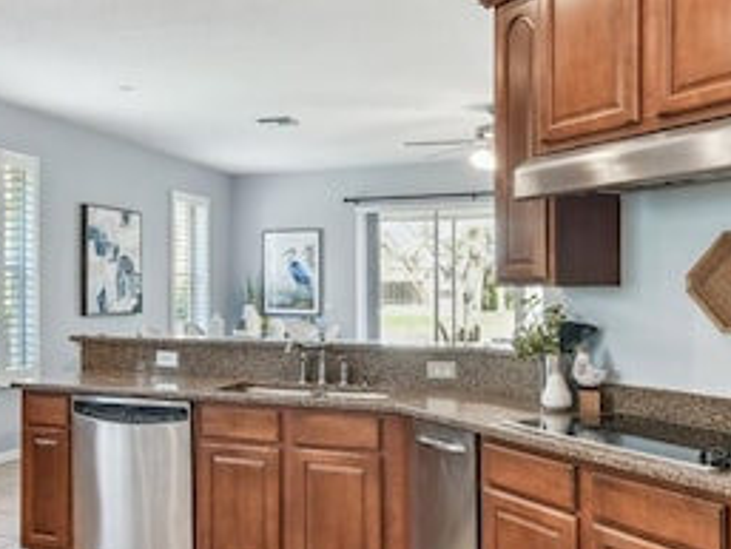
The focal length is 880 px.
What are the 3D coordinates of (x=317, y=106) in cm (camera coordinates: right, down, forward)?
(-40, -126, 668)

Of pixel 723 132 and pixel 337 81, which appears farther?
pixel 337 81

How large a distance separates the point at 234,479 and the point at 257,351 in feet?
2.57

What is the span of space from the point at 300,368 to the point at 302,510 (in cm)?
79

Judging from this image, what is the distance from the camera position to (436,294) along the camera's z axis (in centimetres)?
986

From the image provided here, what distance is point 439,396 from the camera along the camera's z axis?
3.65 metres

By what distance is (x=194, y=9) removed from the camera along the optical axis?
4256mm

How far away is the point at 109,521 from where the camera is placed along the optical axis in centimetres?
376

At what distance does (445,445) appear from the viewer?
124 inches

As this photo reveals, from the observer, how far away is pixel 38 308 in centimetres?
633

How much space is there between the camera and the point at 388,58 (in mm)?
5403

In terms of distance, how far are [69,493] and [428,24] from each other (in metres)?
2.98

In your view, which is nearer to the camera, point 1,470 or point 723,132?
point 723,132

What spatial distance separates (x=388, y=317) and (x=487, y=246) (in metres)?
1.30

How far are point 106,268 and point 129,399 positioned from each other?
3.86 metres

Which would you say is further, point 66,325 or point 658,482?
point 66,325

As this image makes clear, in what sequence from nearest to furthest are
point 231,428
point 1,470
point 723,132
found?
1. point 723,132
2. point 231,428
3. point 1,470

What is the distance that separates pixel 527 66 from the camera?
3.30m

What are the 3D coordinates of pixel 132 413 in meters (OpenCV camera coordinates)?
(-1.02, 0.61, 3.71)

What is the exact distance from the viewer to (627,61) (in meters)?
2.66

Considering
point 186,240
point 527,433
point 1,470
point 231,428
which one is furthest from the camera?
point 186,240

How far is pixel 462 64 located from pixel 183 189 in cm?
421

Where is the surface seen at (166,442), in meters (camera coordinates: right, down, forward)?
(-0.86, 0.72, 3.67)
